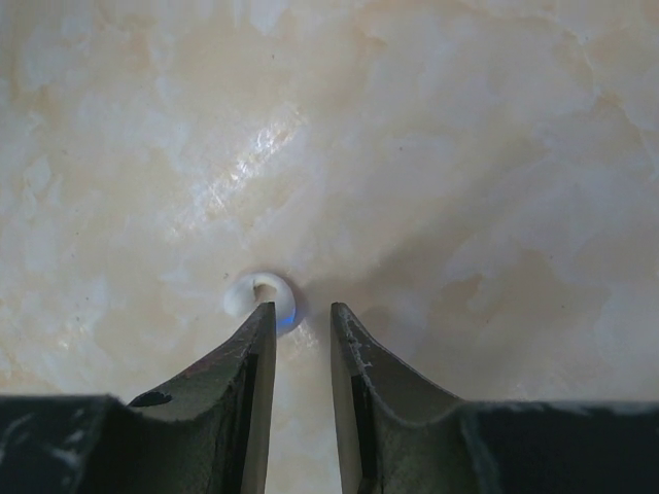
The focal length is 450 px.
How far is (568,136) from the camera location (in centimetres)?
13.9

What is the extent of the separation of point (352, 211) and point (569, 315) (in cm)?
7.8

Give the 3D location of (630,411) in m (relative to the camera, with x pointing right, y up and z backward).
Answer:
(0.023, -0.013, -0.034)

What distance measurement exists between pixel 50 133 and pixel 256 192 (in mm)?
109

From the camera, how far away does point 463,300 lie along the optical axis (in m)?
0.150

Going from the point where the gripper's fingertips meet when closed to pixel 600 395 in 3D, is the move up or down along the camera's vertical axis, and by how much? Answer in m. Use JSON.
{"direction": "down", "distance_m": 0.025}

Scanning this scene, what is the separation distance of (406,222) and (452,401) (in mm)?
87

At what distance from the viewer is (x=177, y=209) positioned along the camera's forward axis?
18.1cm

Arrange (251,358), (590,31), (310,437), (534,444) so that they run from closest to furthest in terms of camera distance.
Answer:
(534,444) → (251,358) → (590,31) → (310,437)

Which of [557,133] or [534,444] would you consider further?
[557,133]

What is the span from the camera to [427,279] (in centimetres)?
15.3

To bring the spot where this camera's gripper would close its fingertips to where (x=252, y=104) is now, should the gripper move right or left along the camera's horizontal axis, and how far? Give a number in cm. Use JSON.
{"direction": "left", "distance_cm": 2.1}

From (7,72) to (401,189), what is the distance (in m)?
0.196

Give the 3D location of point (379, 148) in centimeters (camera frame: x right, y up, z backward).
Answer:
(1.7, 3.4, -15.6)

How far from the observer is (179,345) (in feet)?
0.601

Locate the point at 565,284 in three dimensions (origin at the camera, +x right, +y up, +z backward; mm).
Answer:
(74, -12, -141)

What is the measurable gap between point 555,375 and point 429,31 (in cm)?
12.0

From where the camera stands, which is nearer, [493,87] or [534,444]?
[534,444]

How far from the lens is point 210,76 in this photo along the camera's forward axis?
17.4cm

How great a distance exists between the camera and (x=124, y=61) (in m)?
0.186

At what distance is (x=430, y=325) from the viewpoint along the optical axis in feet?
0.504

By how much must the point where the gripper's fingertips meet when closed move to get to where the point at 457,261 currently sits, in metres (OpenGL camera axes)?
(0.052, 0.017, -0.002)

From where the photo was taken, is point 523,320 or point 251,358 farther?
point 523,320

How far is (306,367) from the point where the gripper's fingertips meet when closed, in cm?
3.0

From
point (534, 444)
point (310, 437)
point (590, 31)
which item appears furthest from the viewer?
point (310, 437)

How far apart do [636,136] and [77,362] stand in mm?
234

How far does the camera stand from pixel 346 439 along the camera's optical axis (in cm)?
10.5
